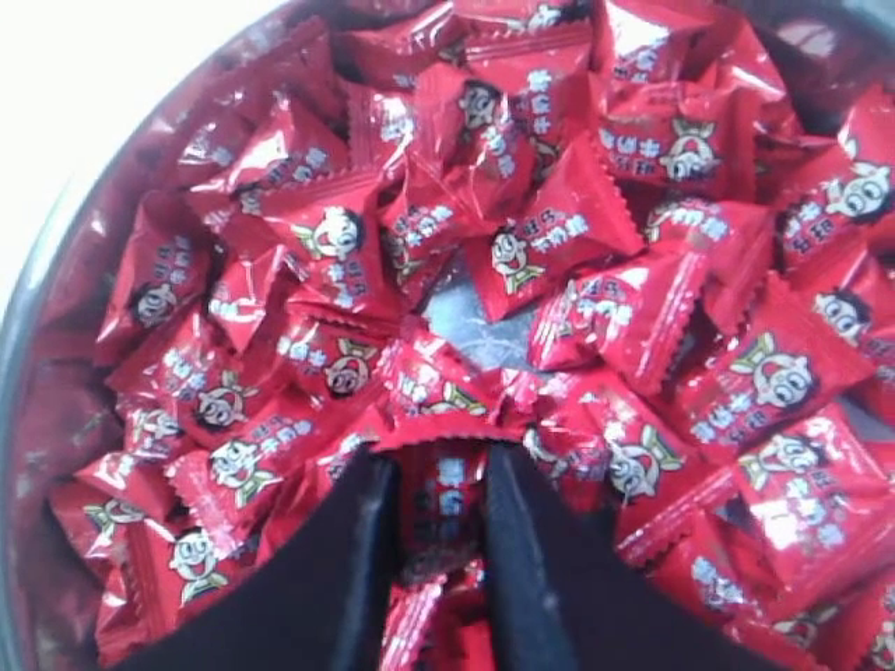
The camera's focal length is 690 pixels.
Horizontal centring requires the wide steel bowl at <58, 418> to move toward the right.
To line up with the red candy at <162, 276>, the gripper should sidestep left.
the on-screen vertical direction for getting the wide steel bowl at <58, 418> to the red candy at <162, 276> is up
